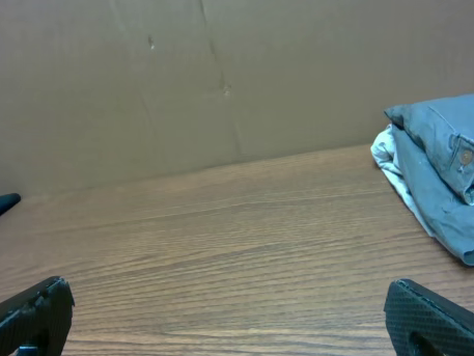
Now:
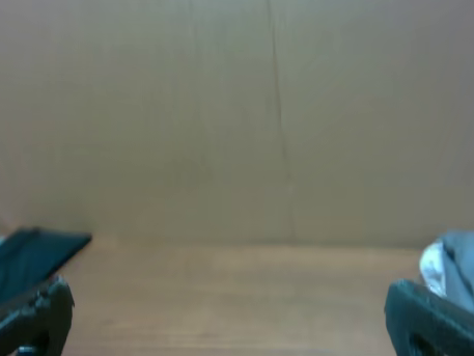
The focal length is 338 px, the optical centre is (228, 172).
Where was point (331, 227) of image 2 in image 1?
[277, 134]
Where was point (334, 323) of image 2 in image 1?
[286, 218]
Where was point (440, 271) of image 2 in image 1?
[391, 149]
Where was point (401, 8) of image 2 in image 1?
out of view
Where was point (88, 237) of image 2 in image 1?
[16, 197]
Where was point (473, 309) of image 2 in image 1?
[427, 164]
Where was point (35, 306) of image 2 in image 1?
on the gripper
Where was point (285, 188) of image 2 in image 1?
[221, 96]
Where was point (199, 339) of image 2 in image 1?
[137, 262]
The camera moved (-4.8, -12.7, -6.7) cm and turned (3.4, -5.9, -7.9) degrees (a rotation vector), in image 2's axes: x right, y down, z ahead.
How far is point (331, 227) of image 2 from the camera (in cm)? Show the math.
Match in image 1: (277, 134)
Lens distortion: small
Without the rotation = (277, 134) rotated by (-3.4, 5.9, 7.9) degrees = (316, 163)
Disparity in y = 163 - 227 = -64 px
Pixels from centre = 163 - 172 = -9 px
Depth = (focal length * move down - pixels from centre * move ahead) / disparity = (338 * (-12.7) - (-9) * (-6.7)) / (-64) = (-4292.6 - 60.3) / (-64) = -4352.9 / (-64) = 68.0 cm
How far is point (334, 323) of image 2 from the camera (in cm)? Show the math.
Match in image 1: (286, 218)
Lens distortion: small
Without the rotation = (286, 218) rotated by (-3.4, 5.9, 7.9) degrees = (315, 250)
Disparity in y = 250 - 323 = -73 px
Pixels from centre = 250 - 172 = 78 px
Depth = (focal length * move down - pixels from centre * move ahead) / disparity = (338 * (-12.7) - 78 * (-6.7)) / (-73) = (-4292.6 - (-522.6)) / (-73) = -3770 / (-73) = 51.6 cm
